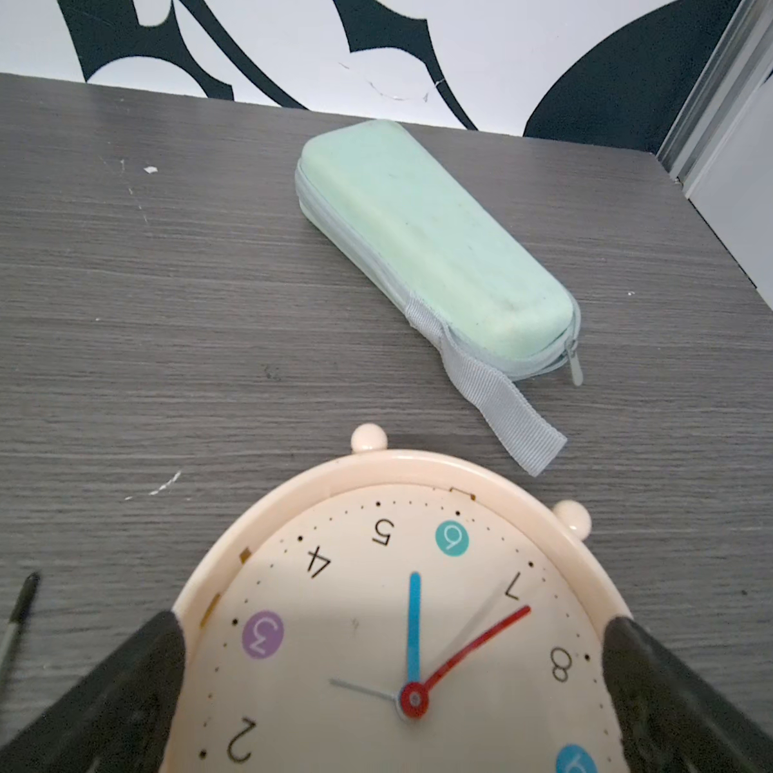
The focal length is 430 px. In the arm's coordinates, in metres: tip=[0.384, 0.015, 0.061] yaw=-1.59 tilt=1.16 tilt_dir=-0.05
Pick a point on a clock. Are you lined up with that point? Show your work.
Clock: pixel (399, 623)
Spot straight below the gripper: (387, 658)
Offset right in the image ~ 0.003 m
Offset up in the image ~ 0.007 m
Image right, in the arm's axes = (cos(yaw), sin(yaw)) = (cos(-1.59), sin(-1.59)) = (-0.019, -1.000)
Image up, in the arm's axes = (-sin(yaw), cos(yaw)) = (1.000, -0.019)
Move = offset right * image right + offset up * image up = 0.003 * (-0.019, -1.000) + 0.007 * (1.000, -0.019) = (0.007, -0.003) m
Target = tip + move = (0.384, 0.015) + (0.007, -0.003) = (0.391, 0.012) m
Length of the move = sqrt(0.007**2 + (-0.003)**2) = 0.008 m
Lined up (within 0.02 m)? 0.008 < 0.02, so yes
